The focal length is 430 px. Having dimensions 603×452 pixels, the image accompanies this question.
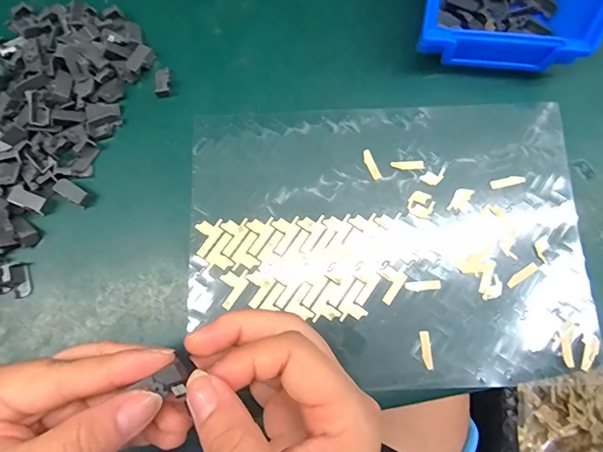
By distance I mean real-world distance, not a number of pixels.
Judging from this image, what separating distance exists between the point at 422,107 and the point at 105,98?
0.219 m

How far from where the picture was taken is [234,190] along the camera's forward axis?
286mm

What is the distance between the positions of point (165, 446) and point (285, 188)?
162 millimetres

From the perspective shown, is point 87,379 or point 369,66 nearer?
point 87,379

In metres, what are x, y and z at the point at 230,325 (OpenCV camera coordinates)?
(-0.030, 0.042, 0.185)

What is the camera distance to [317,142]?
290 millimetres

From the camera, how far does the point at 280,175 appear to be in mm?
287

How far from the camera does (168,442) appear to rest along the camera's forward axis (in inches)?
7.10

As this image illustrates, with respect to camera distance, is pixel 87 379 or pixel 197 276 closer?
pixel 87 379

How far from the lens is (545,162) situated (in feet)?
0.920

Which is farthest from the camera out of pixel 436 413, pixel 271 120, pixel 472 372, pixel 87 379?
pixel 436 413

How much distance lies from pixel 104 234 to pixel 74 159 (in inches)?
2.18

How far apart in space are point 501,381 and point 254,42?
0.915ft

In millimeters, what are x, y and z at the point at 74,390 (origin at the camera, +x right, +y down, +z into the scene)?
(-88, 64, 169)

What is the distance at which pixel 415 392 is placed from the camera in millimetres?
258

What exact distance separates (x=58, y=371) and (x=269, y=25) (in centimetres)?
26.1

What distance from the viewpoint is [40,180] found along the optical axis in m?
0.285

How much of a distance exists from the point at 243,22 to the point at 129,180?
5.66 inches

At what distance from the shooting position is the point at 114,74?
0.300m

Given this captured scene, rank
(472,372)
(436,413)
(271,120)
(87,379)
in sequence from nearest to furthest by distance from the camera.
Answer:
(87,379) → (472,372) → (271,120) → (436,413)

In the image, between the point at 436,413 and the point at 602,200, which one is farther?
the point at 436,413

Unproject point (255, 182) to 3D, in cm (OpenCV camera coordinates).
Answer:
(-3.1, -2.9, 28.7)

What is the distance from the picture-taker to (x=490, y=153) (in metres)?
0.284
